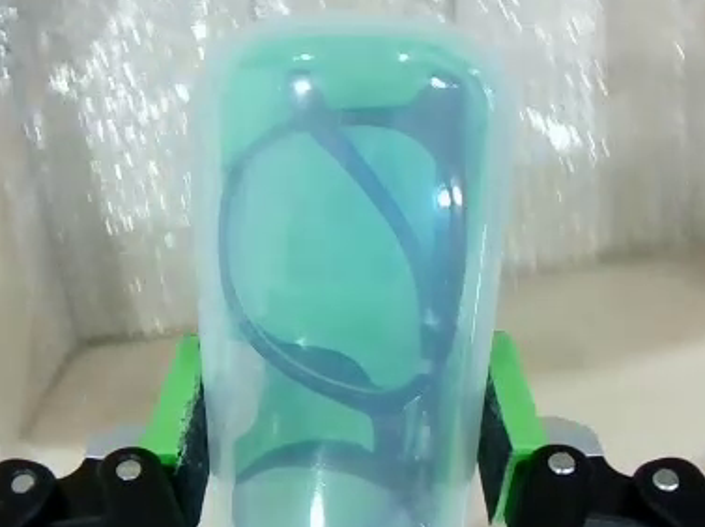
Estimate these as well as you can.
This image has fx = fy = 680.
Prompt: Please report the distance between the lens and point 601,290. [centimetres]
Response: around 30.3 cm

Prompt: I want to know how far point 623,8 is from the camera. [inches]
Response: around 10.9 in

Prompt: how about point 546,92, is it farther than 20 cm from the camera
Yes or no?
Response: yes

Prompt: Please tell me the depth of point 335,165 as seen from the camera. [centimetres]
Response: around 11.8 cm

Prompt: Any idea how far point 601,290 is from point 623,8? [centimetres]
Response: around 13.0 cm

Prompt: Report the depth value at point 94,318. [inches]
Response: around 12.7 in

